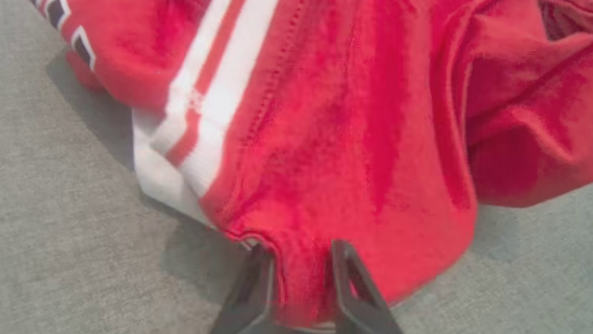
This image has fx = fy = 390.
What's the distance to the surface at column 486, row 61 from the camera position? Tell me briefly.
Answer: Somewhere near 12.5 centimetres.
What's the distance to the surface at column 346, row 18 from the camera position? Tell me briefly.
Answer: It's 11.1 centimetres away.
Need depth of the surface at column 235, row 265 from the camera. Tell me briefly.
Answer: It's roughly 12.0 centimetres from the lens.
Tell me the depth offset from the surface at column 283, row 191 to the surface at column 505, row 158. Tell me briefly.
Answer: 3.2 centimetres farther.
